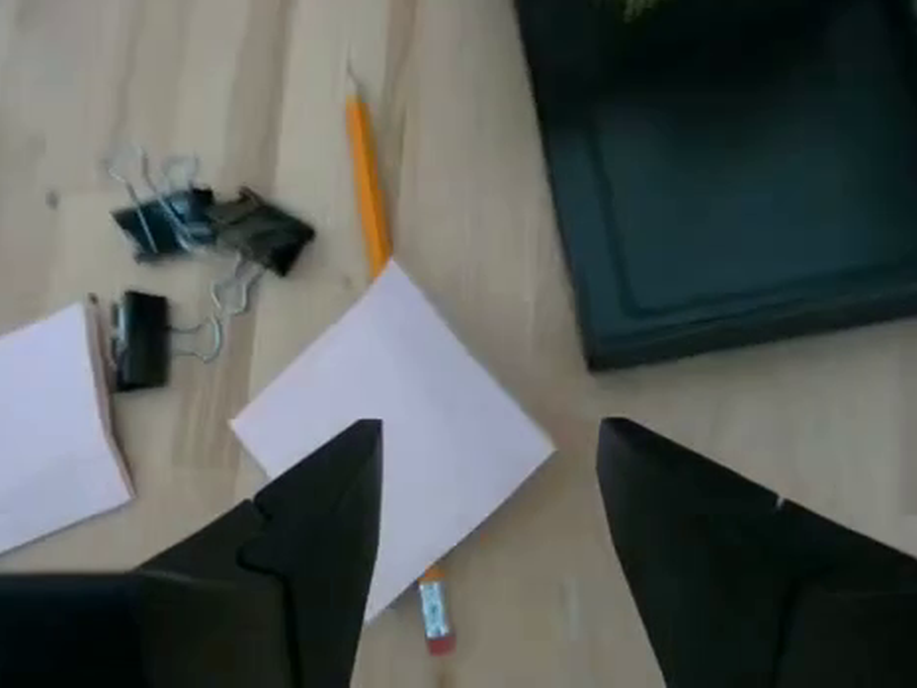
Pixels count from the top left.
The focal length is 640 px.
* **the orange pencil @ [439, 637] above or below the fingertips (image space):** Below.
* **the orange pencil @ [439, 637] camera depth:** 177 mm.
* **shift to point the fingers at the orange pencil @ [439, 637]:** Left by 8 mm and down by 85 mm.
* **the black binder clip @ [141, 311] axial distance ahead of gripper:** 112 mm.
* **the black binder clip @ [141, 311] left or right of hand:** Left.
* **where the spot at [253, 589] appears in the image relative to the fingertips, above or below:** Below.
